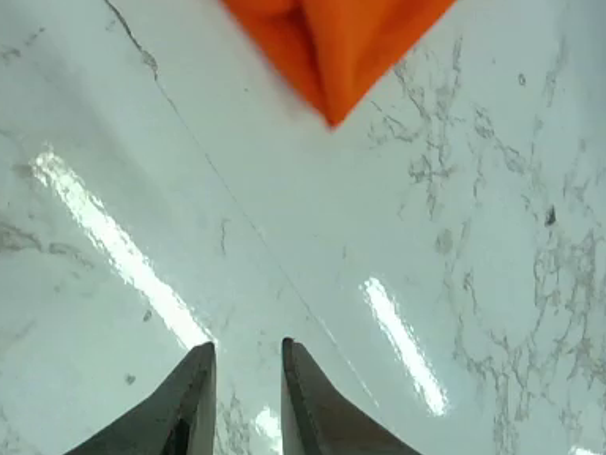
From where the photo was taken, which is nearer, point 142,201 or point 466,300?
point 142,201

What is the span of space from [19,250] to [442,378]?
226 millimetres

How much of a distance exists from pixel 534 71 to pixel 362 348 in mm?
176

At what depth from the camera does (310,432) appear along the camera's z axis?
0.306 feet

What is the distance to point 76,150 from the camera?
0.610ft

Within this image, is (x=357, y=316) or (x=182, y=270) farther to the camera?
(x=357, y=316)

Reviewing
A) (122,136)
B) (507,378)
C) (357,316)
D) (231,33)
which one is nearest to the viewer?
(122,136)

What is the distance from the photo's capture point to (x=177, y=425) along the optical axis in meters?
0.092

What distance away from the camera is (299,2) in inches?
8.49

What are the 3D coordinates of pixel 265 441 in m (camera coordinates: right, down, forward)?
(-0.015, 0.088, 0.249)

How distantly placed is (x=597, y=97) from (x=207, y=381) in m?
0.342

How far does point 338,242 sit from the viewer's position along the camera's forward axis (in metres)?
0.262

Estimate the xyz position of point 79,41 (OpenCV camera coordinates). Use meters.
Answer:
(-0.066, -0.055, 0.183)

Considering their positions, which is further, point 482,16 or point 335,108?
point 482,16

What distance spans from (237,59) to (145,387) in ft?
0.392

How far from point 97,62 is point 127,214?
4.7 centimetres

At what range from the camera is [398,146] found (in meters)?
0.280

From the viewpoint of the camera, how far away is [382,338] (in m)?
0.288

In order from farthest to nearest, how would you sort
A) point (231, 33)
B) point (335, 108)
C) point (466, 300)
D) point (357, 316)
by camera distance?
point (466, 300) → point (357, 316) → point (335, 108) → point (231, 33)

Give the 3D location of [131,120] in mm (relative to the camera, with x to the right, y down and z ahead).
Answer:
(-55, -34, 197)

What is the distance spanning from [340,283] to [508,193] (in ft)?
0.415

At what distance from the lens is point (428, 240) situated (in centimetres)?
30.1

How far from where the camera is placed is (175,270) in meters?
0.213
